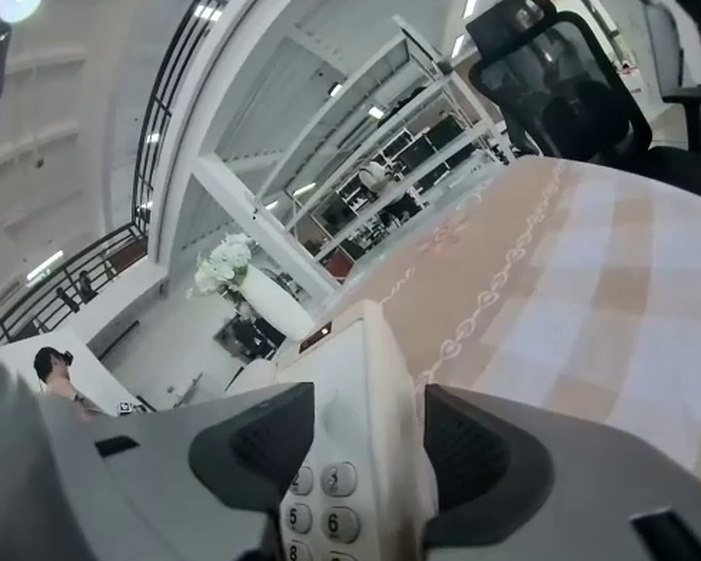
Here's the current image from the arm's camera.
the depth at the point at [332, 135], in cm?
around 198.5 cm
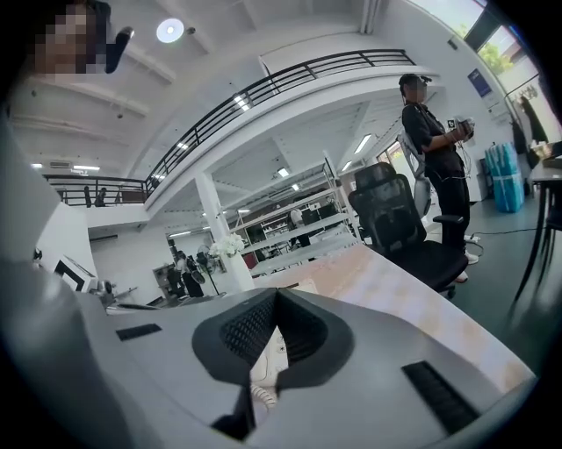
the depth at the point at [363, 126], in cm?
around 260.9 cm
